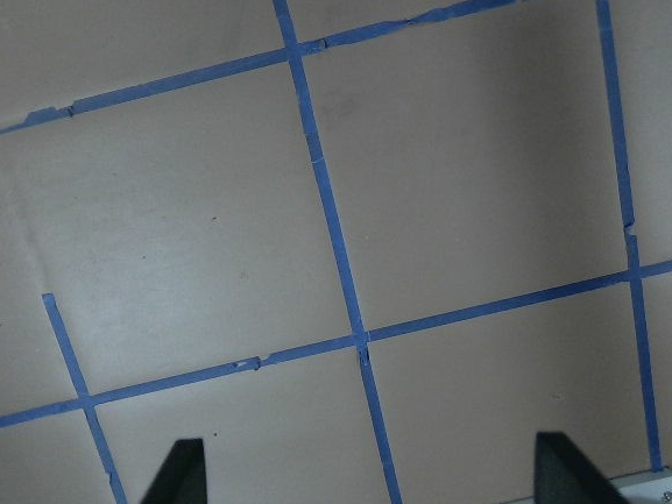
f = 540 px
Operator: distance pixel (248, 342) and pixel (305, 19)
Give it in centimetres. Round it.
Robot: 27 centimetres
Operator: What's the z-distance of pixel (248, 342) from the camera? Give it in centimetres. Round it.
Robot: 46 centimetres
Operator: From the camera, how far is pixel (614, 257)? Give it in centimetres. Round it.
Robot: 46 centimetres
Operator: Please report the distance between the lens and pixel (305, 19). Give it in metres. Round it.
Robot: 0.41 metres
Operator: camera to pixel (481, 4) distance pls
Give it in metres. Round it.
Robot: 0.41 metres
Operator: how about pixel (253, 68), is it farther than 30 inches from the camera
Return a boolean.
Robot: false
